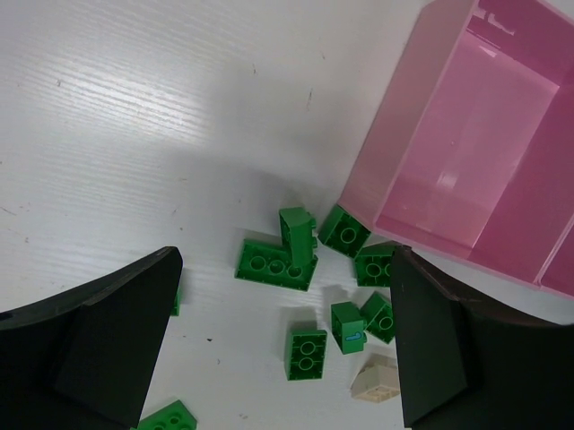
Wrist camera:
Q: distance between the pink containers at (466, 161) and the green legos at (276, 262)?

7.3 inches.

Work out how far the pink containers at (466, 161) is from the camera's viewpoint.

11.9 inches.

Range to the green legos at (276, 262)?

11.4 inches.

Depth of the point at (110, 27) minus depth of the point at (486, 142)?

-2.8 inches.

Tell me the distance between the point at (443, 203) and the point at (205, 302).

8.8 inches.

